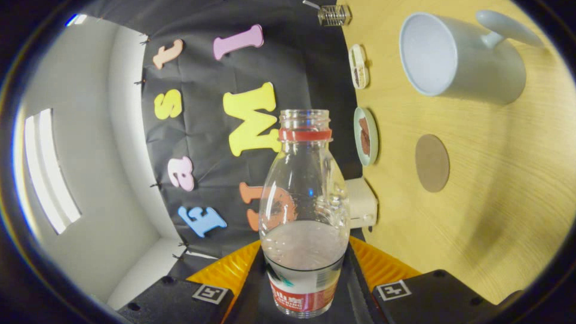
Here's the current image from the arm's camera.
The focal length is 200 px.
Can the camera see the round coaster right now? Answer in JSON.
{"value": true}
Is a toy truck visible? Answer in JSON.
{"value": false}
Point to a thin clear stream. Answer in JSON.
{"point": null}
